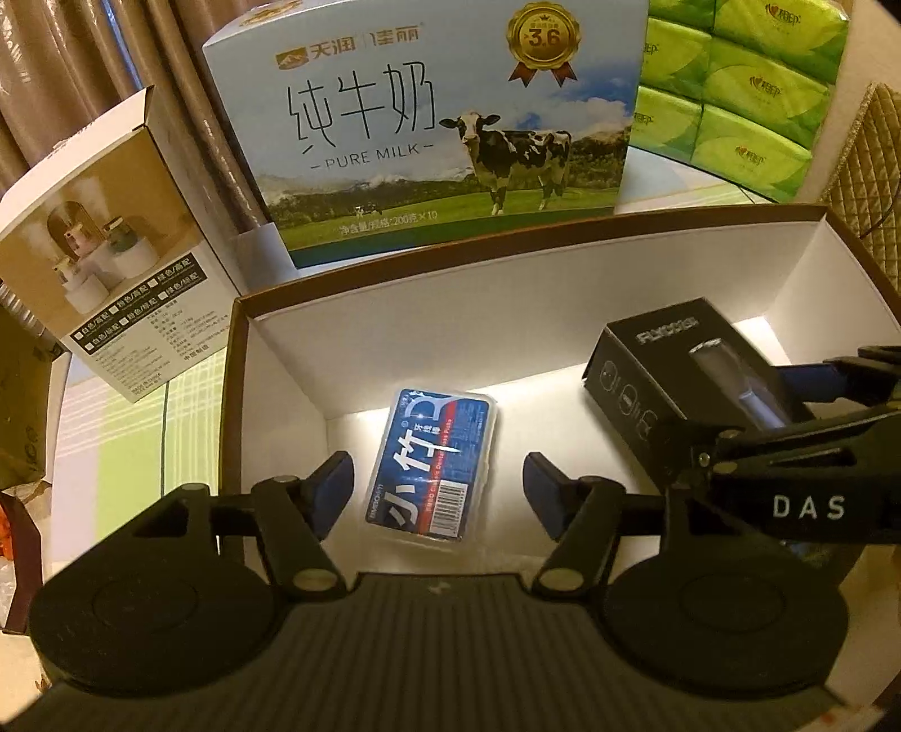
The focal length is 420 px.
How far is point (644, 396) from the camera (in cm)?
15.6
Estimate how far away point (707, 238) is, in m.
0.158
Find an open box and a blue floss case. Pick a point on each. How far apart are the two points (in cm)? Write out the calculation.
Open box: at (564, 228), depth ≈ 14.9 cm
Blue floss case: at (432, 465), depth ≈ 18.6 cm
Gap across the image ≈ 11.0 cm
Depth gap = 18.6 - 14.9 = 3.7 cm
Distance = sqrt(gap across the image^2 + depth gap^2) = sqrt(11.0^2 + 3.7^2) = 11.6 cm
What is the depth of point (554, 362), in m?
0.224
